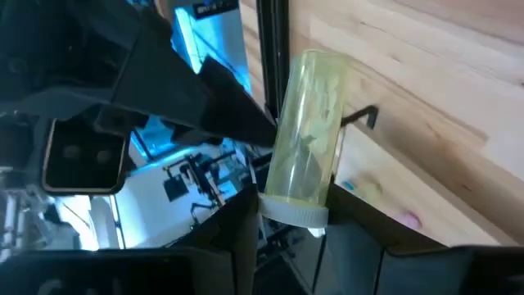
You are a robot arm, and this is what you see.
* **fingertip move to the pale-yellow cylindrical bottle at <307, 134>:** 5 millimetres right; 28 millimetres up; 5 millimetres back
